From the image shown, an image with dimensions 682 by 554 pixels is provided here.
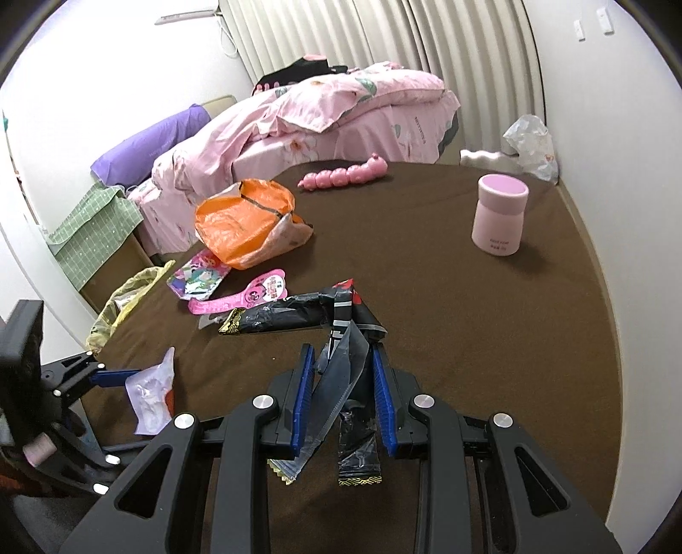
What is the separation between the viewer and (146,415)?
0.525 feet

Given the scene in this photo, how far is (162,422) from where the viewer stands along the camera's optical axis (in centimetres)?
15.7

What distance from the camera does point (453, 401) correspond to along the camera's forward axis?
14.2 cm

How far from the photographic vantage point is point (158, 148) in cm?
151.7

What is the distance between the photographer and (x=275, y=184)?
1.006 feet

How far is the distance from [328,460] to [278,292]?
14.0 centimetres

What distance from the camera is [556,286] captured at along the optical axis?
18.0 cm

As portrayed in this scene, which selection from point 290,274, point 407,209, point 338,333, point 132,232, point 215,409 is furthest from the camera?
point 132,232

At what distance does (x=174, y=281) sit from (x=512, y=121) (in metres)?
2.277

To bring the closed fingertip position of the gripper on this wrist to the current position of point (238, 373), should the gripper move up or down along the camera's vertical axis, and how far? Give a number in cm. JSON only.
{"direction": "down", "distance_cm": 3.2}

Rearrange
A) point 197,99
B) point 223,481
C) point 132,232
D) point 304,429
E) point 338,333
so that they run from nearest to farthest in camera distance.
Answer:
1. point 223,481
2. point 304,429
3. point 338,333
4. point 132,232
5. point 197,99

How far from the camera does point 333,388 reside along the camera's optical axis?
0.099 metres

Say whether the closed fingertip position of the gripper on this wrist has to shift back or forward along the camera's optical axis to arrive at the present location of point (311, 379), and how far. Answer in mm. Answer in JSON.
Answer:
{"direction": "back", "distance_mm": 31}

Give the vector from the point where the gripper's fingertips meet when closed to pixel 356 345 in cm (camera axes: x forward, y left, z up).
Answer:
(-2.2, -0.5, 1.2)

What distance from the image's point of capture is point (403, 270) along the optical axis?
0.235 m

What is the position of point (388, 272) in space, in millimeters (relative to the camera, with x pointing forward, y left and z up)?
(238, -44, 13)

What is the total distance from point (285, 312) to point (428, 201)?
273 mm

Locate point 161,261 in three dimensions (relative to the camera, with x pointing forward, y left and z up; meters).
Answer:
(1.667, 1.365, 0.190)

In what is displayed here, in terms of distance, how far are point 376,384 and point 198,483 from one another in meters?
0.073

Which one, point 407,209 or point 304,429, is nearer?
point 304,429

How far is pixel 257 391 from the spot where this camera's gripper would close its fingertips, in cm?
8.8

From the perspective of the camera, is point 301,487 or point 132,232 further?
point 132,232

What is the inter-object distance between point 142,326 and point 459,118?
228.3 centimetres

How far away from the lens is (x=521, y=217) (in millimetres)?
196

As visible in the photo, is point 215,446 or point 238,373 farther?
point 238,373

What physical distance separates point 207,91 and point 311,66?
2.101m

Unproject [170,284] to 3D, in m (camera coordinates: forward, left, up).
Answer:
(0.252, 0.192, 0.002)
